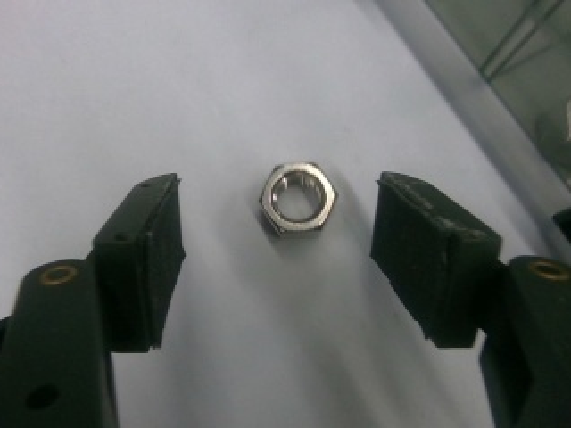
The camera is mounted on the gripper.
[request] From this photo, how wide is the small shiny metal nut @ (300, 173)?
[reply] ~2.2 cm
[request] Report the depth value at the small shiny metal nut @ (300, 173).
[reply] ~11.7 cm
